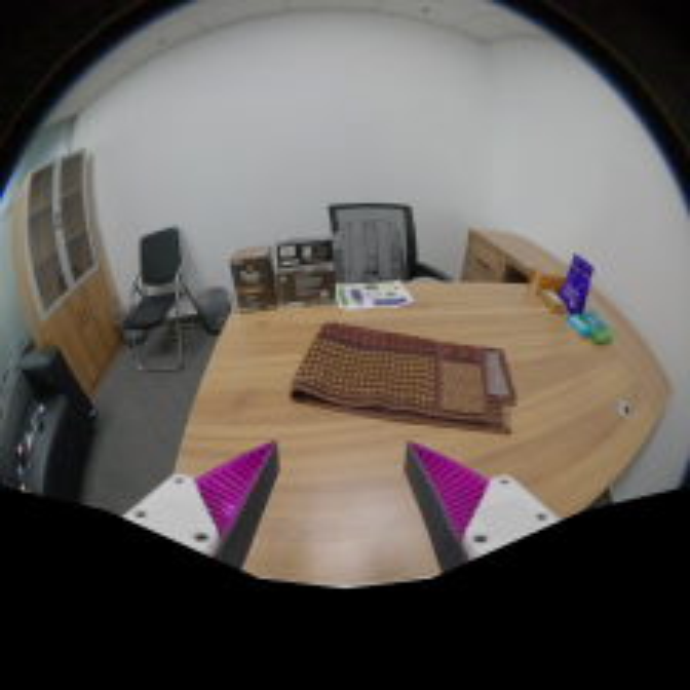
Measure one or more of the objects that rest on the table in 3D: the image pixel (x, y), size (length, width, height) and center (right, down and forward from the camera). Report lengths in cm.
- brown patterned cloth: [368, 371], [38.3, 18.9, 2.6], [12.3, 5.3, 45.5] cm

